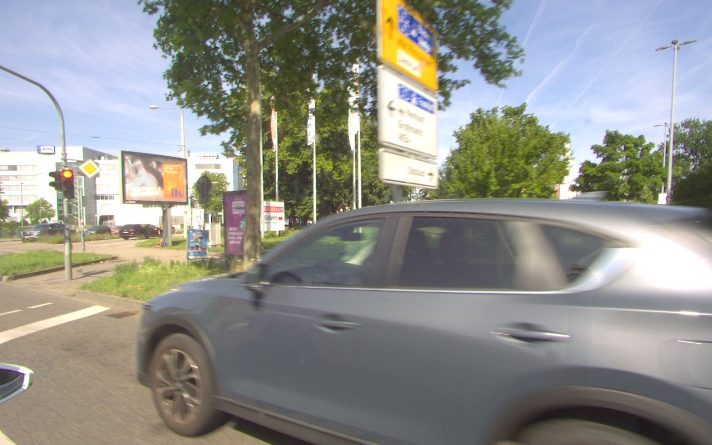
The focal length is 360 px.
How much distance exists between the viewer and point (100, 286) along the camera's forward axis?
8.26 meters

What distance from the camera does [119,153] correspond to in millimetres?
20276

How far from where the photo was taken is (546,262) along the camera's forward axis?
5.37 ft

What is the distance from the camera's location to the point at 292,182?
55223mm

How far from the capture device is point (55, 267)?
1244 centimetres

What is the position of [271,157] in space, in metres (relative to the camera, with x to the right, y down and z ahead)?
(-10.70, -7.94, 46.57)

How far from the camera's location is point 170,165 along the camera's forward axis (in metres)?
22.3

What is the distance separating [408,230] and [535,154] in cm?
1064

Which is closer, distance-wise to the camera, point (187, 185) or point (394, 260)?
point (394, 260)

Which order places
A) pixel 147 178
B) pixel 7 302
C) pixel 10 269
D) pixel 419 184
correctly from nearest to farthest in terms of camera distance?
pixel 419 184 < pixel 7 302 < pixel 10 269 < pixel 147 178

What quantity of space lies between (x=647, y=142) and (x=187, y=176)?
1329 inches

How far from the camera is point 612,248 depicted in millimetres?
1550

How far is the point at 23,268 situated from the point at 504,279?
47.8 ft

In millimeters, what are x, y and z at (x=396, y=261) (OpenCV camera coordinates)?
(221, 203, 1956)

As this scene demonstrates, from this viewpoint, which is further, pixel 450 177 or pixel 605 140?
pixel 605 140

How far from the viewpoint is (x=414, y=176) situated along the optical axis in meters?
6.31

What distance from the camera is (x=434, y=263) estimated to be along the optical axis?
7.39ft

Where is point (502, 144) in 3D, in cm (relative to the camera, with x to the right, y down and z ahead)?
(479, -243, 1192)

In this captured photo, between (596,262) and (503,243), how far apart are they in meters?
0.48

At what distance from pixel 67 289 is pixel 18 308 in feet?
7.42

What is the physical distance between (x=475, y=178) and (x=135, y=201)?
722 inches

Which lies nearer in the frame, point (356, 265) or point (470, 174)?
point (356, 265)

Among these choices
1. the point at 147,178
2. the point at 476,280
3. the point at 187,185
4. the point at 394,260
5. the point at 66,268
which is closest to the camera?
the point at 394,260
